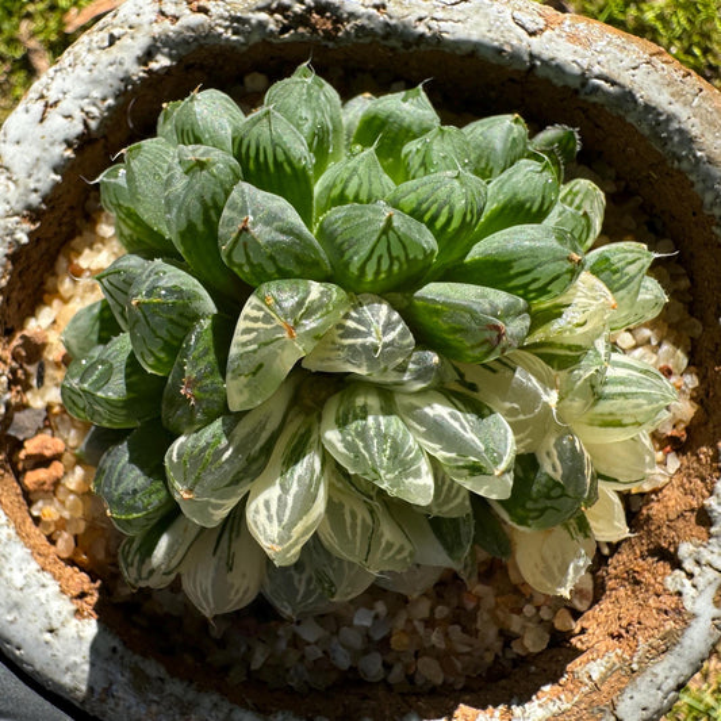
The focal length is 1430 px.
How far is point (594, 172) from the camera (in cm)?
25.1
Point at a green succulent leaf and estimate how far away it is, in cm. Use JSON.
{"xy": [290, 491], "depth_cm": 19.7}
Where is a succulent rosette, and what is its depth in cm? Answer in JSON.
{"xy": [360, 352], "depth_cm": 19.1}
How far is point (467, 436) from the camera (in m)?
0.194
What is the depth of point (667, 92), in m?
0.231
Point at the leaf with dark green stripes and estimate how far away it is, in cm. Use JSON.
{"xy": [277, 336], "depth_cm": 18.8}
